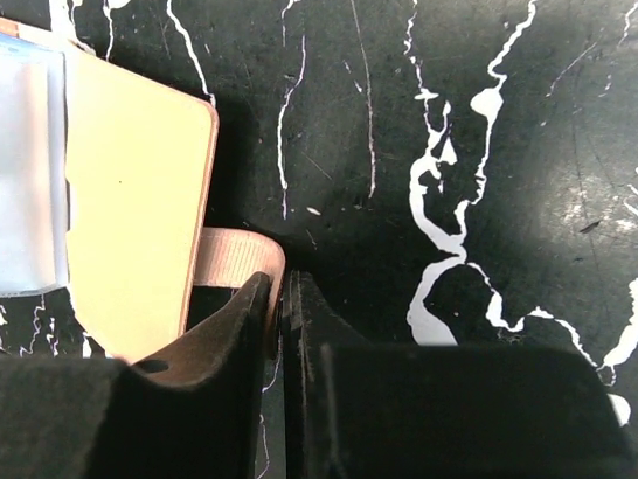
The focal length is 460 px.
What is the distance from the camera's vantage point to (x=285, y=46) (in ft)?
0.41

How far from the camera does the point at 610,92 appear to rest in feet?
0.34

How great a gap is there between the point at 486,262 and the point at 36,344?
0.728 ft

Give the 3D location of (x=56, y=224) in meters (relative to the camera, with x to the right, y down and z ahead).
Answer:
(-0.101, -0.006, 0.172)

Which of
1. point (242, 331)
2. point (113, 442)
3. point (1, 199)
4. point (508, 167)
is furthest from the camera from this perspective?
point (1, 199)

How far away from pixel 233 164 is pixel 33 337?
162mm

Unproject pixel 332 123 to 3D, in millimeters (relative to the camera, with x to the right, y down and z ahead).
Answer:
(4, -33, 129)

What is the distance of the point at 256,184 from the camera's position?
146 millimetres

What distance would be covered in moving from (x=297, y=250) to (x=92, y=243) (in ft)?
0.25

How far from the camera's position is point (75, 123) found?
0.499 ft

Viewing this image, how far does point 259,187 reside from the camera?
146 mm

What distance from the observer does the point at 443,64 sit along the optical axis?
113mm

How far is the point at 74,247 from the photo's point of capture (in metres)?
0.17

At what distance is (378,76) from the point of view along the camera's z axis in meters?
0.12

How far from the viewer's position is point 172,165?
0.421ft

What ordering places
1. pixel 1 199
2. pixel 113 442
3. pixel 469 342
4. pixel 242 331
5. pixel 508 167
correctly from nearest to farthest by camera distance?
pixel 113 442 → pixel 242 331 → pixel 508 167 → pixel 469 342 → pixel 1 199

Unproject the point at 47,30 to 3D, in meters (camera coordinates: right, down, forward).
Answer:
(-0.096, -0.073, 0.155)

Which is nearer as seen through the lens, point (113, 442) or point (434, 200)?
point (113, 442)

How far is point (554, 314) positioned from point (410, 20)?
86mm

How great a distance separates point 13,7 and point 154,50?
0.06 metres

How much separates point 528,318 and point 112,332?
0.14 meters

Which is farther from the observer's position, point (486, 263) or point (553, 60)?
point (486, 263)

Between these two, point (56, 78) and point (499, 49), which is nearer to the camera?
point (499, 49)
